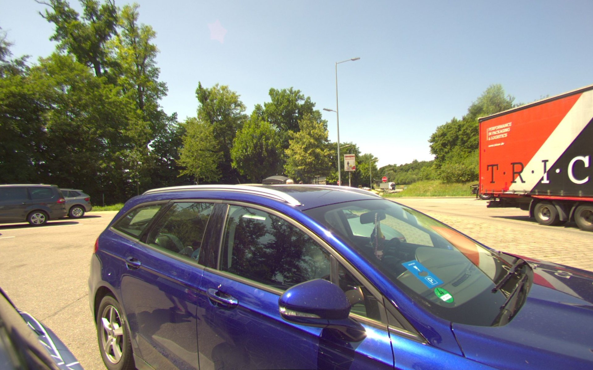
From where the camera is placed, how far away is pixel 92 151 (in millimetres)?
27542

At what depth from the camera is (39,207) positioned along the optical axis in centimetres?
1260

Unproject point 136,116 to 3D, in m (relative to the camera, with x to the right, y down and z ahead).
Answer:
(-15.79, -6.67, 31.33)

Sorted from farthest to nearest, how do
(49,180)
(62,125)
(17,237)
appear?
(49,180) → (62,125) → (17,237)

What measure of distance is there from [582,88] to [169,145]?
37474 mm

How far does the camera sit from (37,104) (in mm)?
26165

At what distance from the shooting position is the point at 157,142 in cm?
3778

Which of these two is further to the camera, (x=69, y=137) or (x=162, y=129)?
(x=162, y=129)

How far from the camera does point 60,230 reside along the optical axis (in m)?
11.6

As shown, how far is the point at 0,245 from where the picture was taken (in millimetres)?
8612

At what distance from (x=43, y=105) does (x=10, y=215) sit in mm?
16537

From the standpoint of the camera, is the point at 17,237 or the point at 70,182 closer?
the point at 17,237

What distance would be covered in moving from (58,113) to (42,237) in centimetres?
1892

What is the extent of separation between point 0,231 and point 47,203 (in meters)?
1.76

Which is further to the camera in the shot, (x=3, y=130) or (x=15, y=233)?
(x=3, y=130)

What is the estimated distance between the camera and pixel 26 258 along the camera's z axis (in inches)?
267

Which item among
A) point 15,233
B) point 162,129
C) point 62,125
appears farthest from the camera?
point 162,129

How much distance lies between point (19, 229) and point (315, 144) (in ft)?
59.2

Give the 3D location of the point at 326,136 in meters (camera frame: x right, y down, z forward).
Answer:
(2.72, -3.60, 24.09)

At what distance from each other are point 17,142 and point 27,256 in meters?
20.4

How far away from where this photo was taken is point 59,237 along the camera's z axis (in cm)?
971

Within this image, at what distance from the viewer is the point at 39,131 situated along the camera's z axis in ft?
74.9

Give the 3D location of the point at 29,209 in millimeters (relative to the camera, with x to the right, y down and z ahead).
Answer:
(-10615, 1019, 12473)
